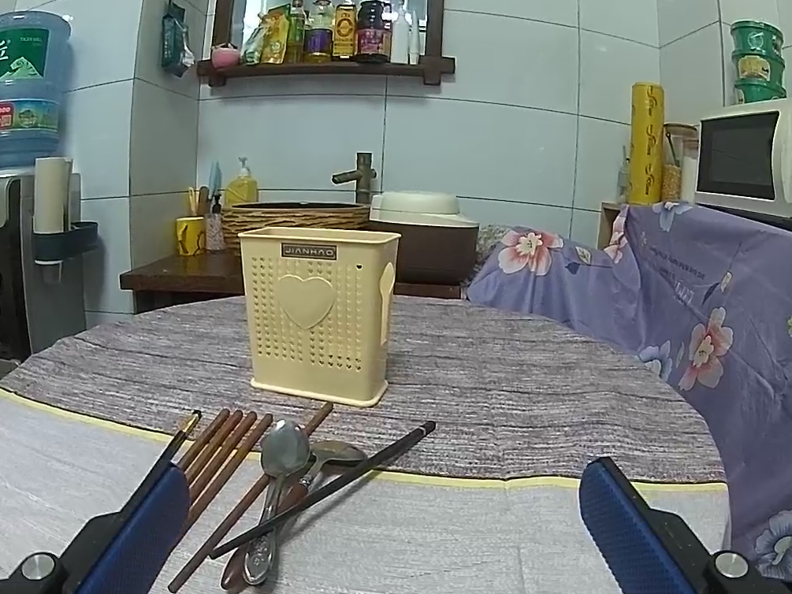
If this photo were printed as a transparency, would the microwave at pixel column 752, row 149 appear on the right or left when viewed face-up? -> right
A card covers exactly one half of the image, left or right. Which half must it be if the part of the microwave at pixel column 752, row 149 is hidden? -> right
